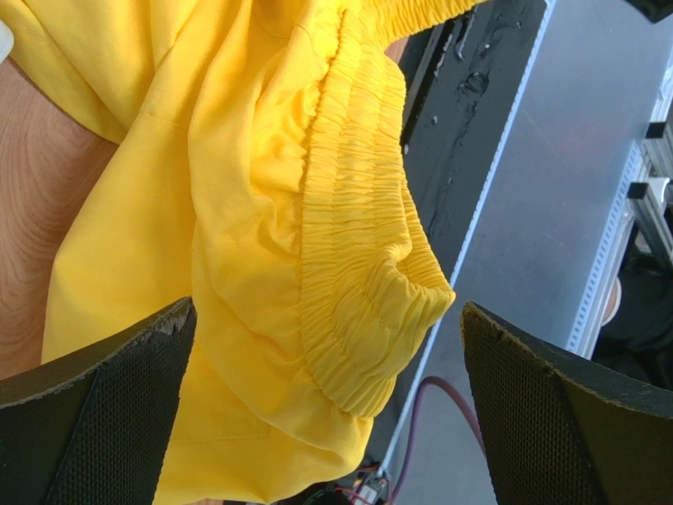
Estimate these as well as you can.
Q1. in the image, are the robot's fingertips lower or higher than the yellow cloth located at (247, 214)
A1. In the image, the robot's fingertips appear lower than the yellow cloth located at (247, 214).

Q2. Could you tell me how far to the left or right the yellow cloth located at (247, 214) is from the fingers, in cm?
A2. It's 3 cm to the left.

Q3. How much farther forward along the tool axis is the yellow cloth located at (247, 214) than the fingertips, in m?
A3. The yellow cloth located at (247, 214): 0.05 m.

